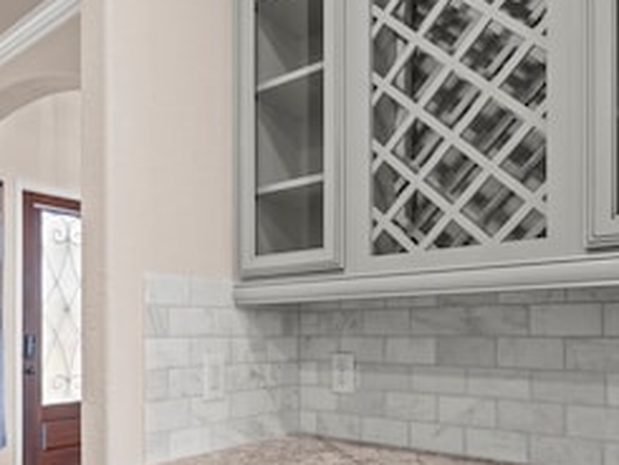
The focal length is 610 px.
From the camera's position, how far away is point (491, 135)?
1.38 metres

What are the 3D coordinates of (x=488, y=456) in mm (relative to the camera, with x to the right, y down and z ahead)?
(444, 578, 1544)

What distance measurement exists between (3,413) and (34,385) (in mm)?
370

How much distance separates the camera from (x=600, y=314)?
1.47m

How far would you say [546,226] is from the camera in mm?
1258

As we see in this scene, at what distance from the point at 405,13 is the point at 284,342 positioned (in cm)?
97

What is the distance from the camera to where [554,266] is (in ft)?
4.06

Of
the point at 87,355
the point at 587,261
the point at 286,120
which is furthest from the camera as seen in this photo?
the point at 286,120

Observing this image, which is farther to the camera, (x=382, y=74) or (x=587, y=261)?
(x=382, y=74)

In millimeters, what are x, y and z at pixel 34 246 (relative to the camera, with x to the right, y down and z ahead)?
(-2283, 135, 4807)

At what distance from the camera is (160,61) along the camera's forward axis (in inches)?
63.4

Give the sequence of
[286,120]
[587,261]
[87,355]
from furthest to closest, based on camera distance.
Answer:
1. [286,120]
2. [87,355]
3. [587,261]

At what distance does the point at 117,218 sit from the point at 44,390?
157 inches

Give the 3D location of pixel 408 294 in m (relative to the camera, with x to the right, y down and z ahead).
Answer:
(0.21, 0.15, 1.42)

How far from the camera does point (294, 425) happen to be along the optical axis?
1886mm

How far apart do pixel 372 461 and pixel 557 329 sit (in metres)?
0.55

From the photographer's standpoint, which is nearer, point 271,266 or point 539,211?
point 539,211

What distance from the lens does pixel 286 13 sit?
1.81 metres

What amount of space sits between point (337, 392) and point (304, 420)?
16 cm

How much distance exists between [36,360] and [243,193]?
3.80 m

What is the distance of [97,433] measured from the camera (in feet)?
4.48

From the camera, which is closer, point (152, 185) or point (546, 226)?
point (546, 226)

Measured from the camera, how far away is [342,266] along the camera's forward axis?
60.1 inches
